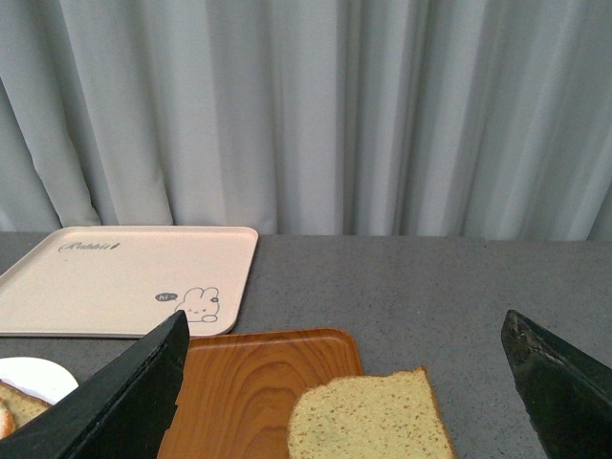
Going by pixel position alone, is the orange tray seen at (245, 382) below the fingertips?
Yes

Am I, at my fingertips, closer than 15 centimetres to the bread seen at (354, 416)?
No

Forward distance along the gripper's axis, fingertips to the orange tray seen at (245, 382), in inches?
8.2 inches

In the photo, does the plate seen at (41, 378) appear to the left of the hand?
Yes

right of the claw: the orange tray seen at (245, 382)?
No

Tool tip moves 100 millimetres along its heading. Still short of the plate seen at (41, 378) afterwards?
Yes

